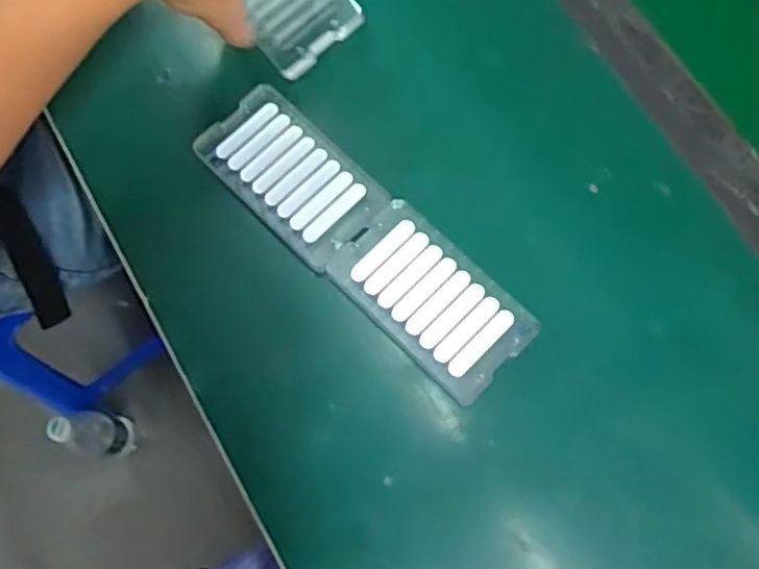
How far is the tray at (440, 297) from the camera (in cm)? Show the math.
Opposite edges: (341, 247), (488, 387)
Physical size ≈ 12.5 cm
Size in the image = sqrt((488 - 341)^2 + (387 - 247)^2) = 203 px
Focal length ≈ 710 px
Depth = focal length * physical size / size in the image = 710 * 12.5 / 203 = 43.7 cm
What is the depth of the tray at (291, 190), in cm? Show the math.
Opposite edges: (228, 117), (355, 236)
Physical size ≈ 11.3 cm
Size in the image = sqrt((355 - 228)^2 + (236 - 117)^2) = 174 px
Depth = focal length * physical size / size in the image = 710 * 11.3 / 174 = 46.1 cm
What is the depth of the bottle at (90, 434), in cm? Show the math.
Opposite edges: (45, 433), (135, 433)
Physical size ≈ 12.9 cm
Size in the image = 135 - 45 = 90 px
Depth = focal length * physical size / size in the image = 710 * 12.9 / 90 = 101.8 cm
